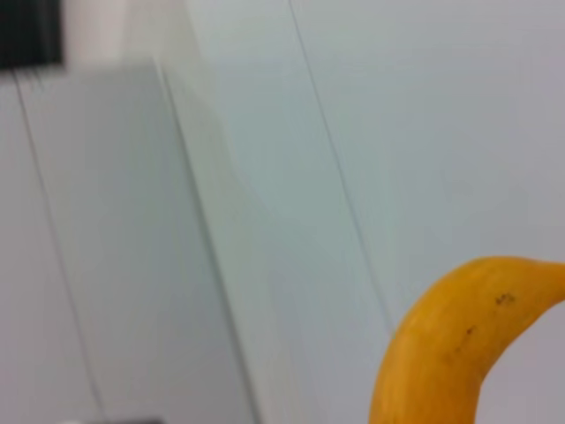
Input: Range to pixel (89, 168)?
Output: I'd say 1.31 m.
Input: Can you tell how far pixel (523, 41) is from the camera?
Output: Depth: 0.41 m.
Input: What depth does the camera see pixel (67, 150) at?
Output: Depth: 1.30 m.
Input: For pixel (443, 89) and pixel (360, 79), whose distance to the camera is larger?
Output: Pixel (360, 79), by depth.
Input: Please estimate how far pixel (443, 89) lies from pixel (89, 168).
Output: Looks like 1.03 m.
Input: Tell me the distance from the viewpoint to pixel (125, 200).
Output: 1.31 m from the camera.
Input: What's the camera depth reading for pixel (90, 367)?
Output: It's roughly 1.27 m from the lens.
